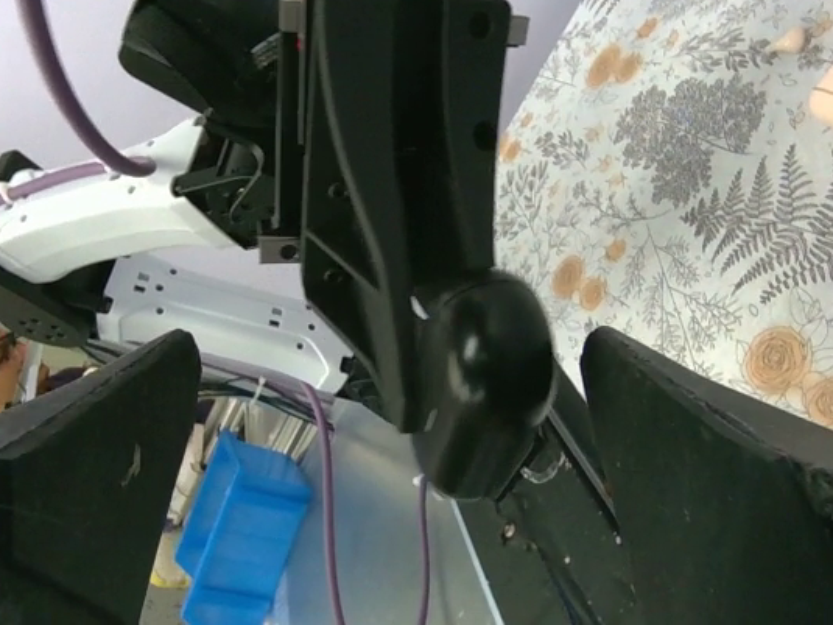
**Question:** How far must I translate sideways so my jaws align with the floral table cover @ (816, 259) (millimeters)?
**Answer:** right 241

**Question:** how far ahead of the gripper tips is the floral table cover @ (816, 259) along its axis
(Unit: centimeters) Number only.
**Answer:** 16.2

